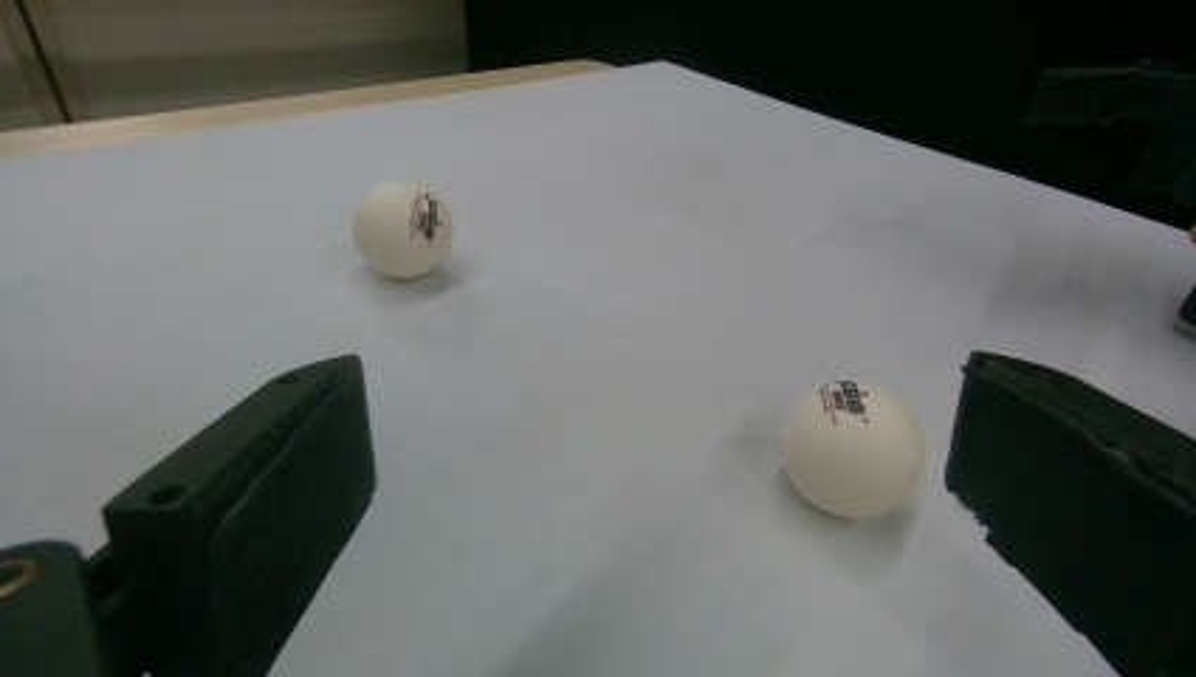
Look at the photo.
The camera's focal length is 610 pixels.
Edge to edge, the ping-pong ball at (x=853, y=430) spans 3.6 centimeters.
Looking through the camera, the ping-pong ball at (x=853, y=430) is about 16.5 centimeters away.
